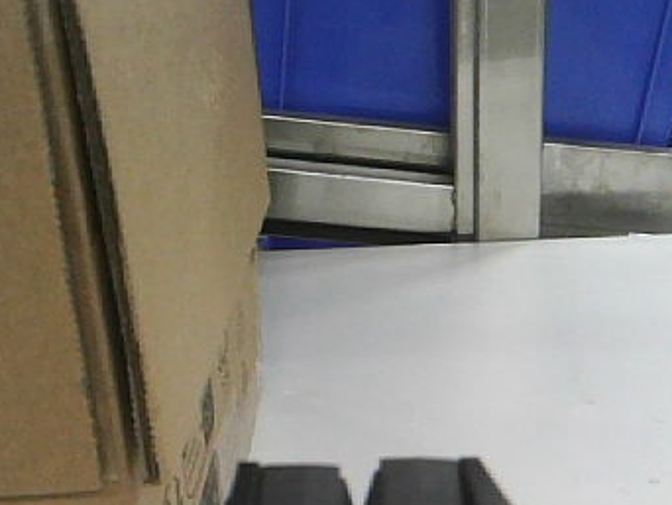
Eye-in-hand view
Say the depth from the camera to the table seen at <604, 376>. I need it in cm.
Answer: 54.4 centimetres
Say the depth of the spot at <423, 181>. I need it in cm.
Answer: 73.7 centimetres
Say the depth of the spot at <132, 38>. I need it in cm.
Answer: 25.7 centimetres
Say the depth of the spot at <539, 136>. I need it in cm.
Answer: 70.7 centimetres
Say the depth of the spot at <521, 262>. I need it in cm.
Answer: 69.8 centimetres
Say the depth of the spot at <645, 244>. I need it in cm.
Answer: 71.7 centimetres
